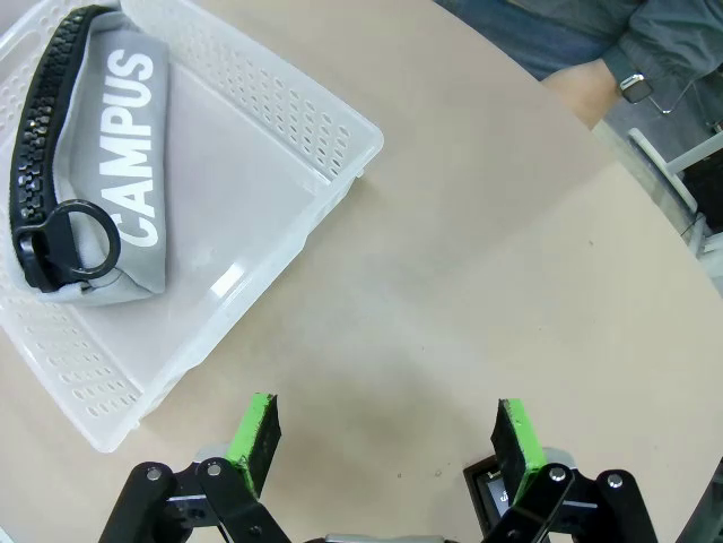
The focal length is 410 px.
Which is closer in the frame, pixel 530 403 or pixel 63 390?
pixel 63 390

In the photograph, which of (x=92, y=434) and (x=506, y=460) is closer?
(x=506, y=460)

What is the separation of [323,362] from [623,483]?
0.189m

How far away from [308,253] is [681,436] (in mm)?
367

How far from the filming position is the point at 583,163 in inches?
11.92

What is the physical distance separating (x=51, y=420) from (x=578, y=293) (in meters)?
0.402

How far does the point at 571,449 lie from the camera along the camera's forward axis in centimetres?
26.1

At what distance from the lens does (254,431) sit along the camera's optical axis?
0.419 feet

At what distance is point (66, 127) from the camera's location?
184 mm

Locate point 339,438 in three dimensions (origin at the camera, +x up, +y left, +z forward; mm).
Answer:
(-100, 14, 245)

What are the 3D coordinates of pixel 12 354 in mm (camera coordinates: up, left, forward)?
(-57, 262, 224)

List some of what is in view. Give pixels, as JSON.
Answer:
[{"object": "basket", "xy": [282, 227]}]

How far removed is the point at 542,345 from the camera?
0.890ft

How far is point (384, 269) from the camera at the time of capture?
0.875 ft

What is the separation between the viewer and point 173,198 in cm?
25.8

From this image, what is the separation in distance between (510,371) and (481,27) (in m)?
0.334

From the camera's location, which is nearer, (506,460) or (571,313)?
(506,460)

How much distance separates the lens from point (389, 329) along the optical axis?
260 millimetres
